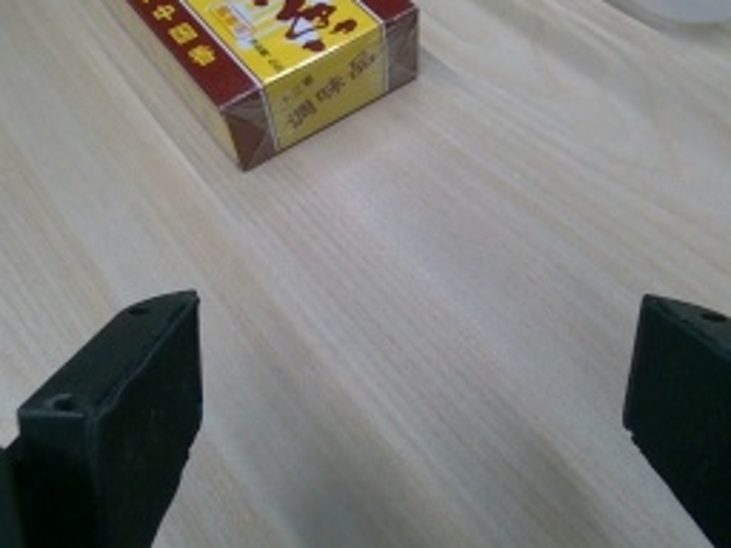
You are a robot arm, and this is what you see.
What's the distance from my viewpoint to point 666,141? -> Close to 16.2 cm.
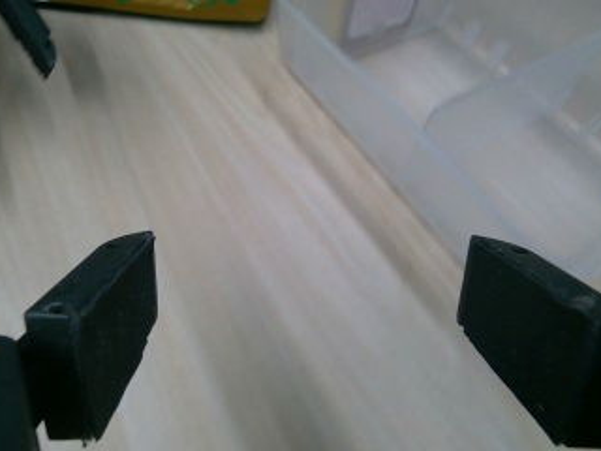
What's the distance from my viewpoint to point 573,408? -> Close to 7.0 cm.
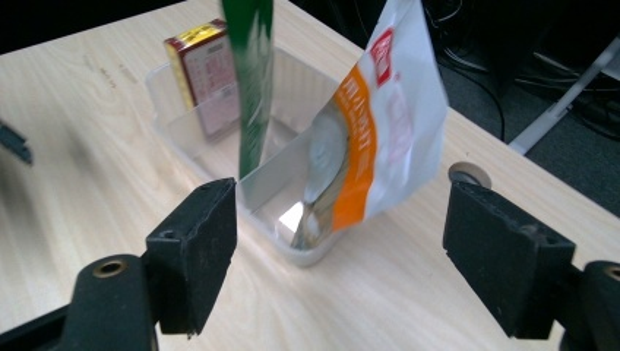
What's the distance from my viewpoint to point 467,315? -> Close to 27.9 cm.
